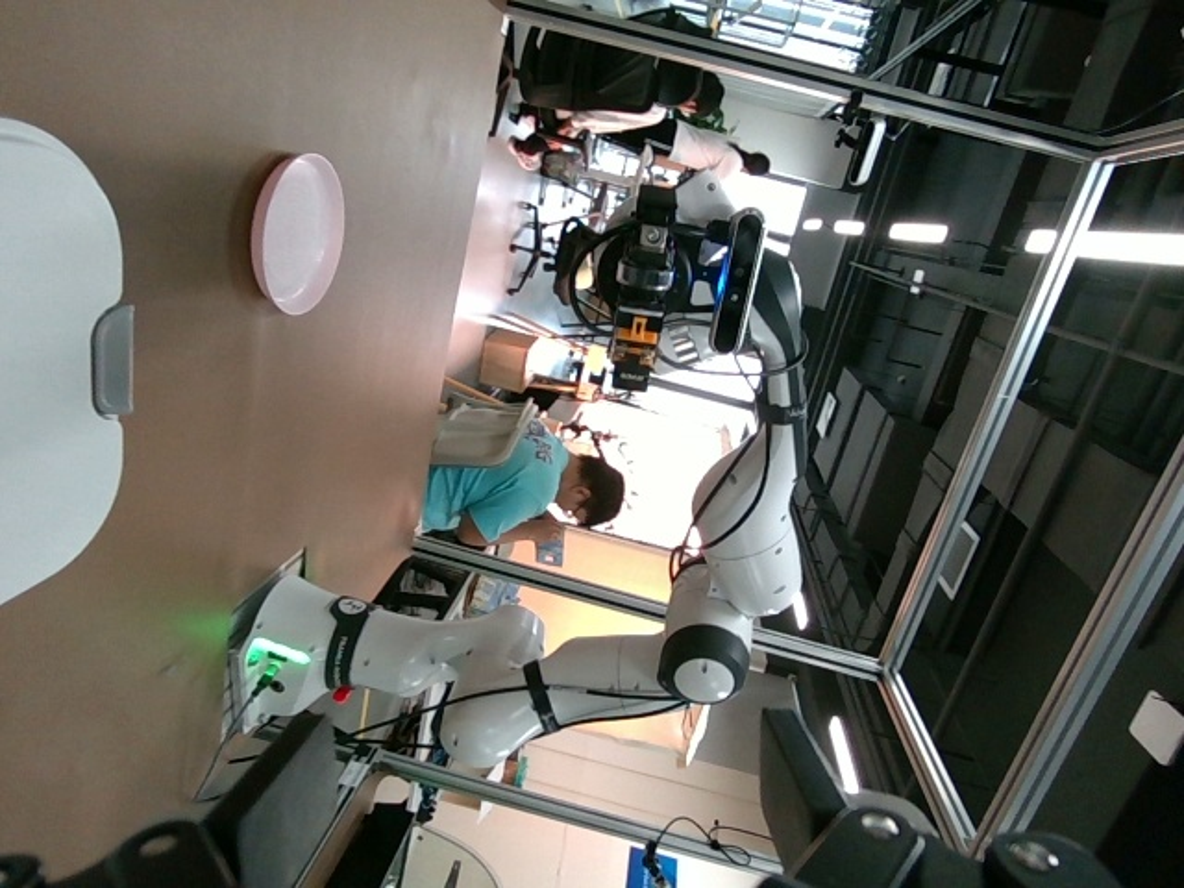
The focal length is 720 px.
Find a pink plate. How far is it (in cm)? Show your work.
Pixel: (298, 232)
Edges: (297, 156), (297, 315)
Span in the image = 315 - 156 = 159 px
Real span ≈ 17.5 cm
Distance = focal length × real span / span in the image = 720 × 17.5 / 159 = 79.2 cm
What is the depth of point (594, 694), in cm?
86.7
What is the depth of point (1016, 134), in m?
1.27
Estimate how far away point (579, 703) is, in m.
0.87
